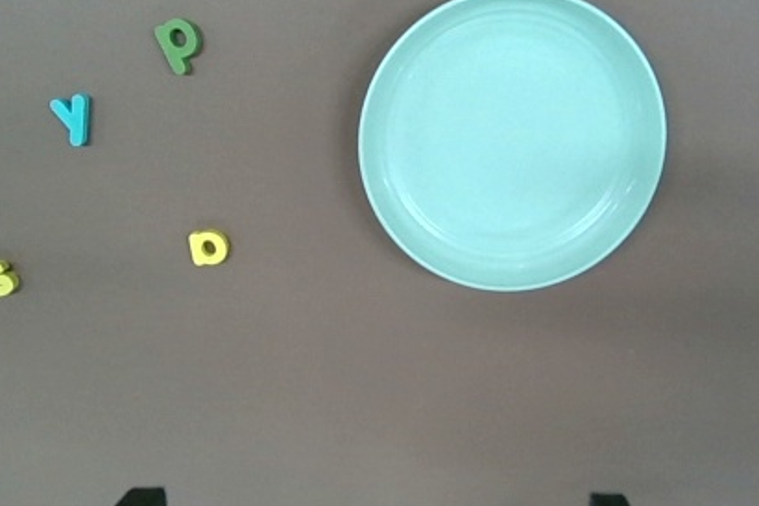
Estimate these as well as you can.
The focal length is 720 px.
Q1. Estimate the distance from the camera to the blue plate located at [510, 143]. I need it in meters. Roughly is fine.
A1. ~0.48 meters

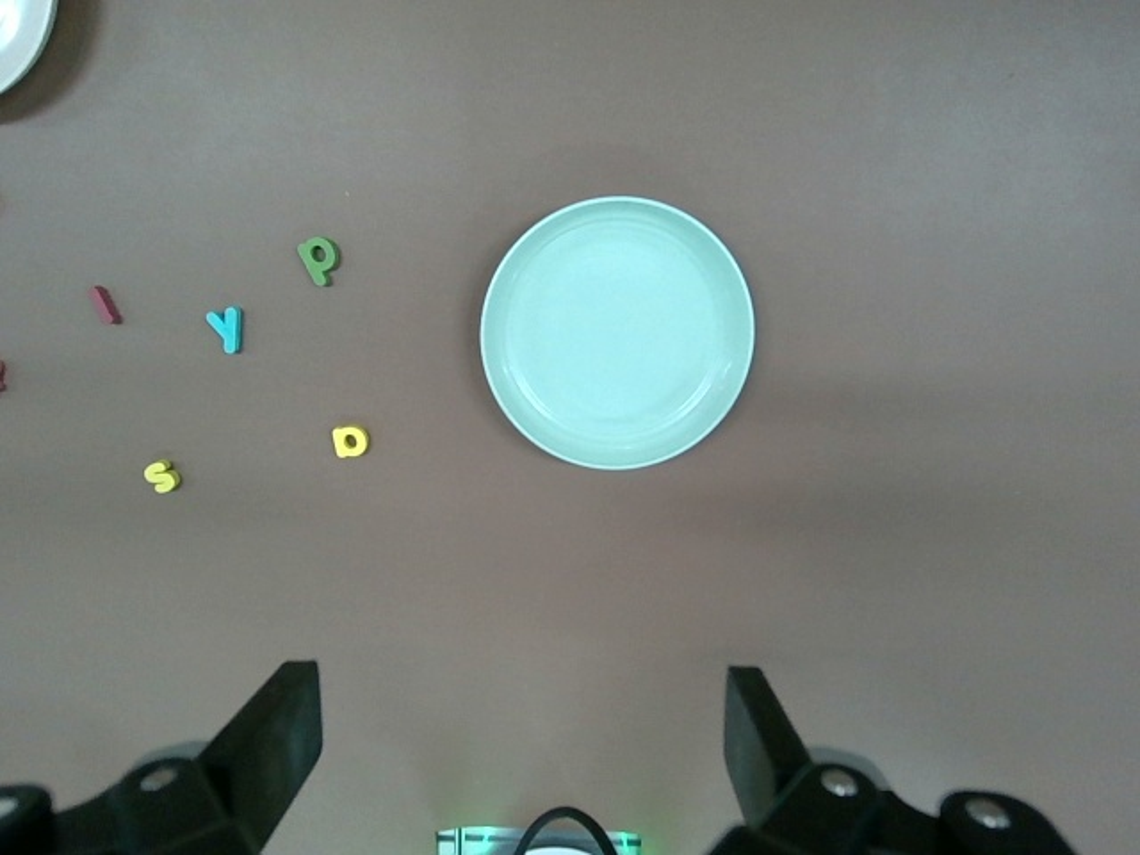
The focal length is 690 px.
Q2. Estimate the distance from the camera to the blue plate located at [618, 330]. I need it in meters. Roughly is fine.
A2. ~0.52 meters

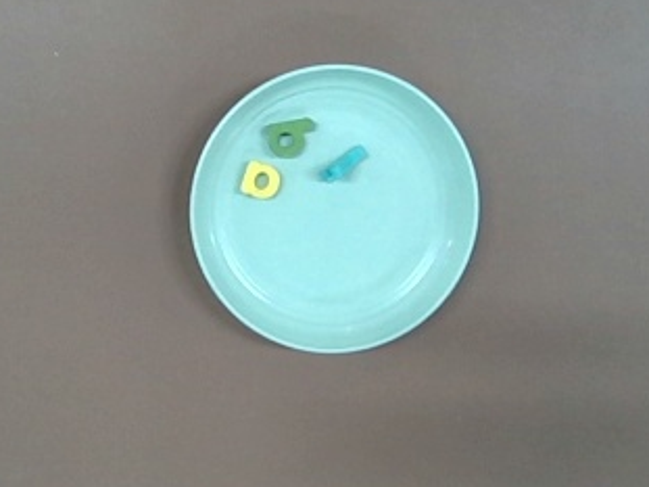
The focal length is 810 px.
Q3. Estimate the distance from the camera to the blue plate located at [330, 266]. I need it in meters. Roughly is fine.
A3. ~0.58 meters

